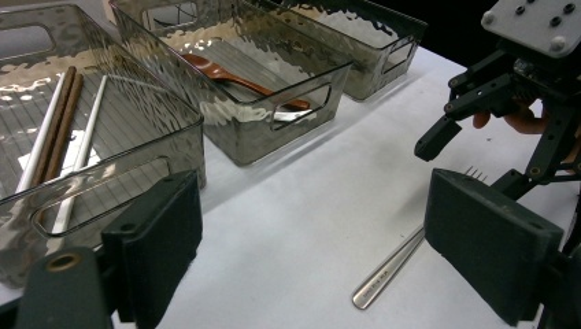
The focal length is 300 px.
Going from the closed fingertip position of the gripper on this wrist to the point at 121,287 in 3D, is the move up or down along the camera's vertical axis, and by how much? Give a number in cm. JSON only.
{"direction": "down", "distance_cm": 1.9}

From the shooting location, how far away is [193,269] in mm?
219

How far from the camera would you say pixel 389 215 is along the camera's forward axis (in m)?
0.279

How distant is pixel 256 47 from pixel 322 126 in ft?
0.547

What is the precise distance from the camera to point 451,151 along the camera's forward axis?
359 millimetres

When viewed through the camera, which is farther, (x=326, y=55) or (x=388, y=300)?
(x=326, y=55)

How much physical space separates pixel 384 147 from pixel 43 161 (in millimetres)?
336

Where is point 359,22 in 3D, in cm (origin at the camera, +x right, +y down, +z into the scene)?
(11.8, -24.2, 50.4)

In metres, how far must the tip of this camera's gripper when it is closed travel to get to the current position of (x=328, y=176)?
0.192

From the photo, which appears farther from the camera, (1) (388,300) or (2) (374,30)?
(2) (374,30)

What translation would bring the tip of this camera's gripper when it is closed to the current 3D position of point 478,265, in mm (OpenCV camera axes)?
(40, 19, -37)

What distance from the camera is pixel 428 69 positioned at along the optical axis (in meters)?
0.508

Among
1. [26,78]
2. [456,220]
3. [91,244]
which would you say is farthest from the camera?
[26,78]

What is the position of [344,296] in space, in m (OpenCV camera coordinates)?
(0.040, 0.098, 0.220)

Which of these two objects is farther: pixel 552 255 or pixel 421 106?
pixel 421 106

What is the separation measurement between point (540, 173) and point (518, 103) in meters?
0.081

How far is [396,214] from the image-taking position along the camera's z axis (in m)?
0.280

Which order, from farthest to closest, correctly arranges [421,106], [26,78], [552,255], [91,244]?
[421,106], [26,78], [91,244], [552,255]

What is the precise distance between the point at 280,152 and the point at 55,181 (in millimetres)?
195

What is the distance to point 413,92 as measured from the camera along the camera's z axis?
0.444 metres

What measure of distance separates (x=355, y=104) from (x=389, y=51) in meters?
0.077

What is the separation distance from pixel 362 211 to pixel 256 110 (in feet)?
0.438

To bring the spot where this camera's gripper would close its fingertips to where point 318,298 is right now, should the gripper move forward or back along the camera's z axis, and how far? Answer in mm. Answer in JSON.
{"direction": "forward", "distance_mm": 103}

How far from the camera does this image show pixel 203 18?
0.444 meters

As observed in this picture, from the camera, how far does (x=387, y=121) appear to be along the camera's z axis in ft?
1.258

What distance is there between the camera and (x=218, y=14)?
450 millimetres

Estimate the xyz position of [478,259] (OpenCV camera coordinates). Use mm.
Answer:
(49, 25, 77)
